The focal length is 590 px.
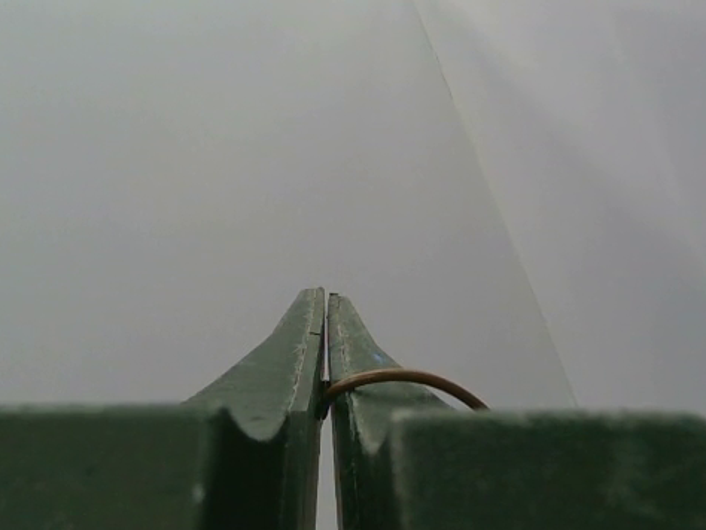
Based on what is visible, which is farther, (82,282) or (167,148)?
(167,148)

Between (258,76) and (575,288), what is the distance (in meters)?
0.499

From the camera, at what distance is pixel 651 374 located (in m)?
0.761

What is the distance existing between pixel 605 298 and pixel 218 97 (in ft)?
1.799

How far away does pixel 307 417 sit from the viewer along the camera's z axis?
74mm

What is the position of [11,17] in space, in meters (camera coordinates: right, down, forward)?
(-0.342, -0.248, 0.555)

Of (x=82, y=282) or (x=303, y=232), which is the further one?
(x=303, y=232)

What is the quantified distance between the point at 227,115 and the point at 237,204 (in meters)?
0.105

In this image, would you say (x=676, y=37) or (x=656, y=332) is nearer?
(x=676, y=37)

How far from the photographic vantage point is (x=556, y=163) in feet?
2.454

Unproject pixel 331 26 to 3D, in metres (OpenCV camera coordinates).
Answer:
(-0.028, -0.312, 0.747)

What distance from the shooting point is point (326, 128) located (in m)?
0.720

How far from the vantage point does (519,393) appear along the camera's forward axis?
81.2cm

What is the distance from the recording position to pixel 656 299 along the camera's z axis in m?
0.719

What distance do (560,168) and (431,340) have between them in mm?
274

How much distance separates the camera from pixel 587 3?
642 millimetres

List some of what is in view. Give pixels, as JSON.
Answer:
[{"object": "thin brown cable", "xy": [405, 374]}]

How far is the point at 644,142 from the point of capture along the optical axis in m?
0.653
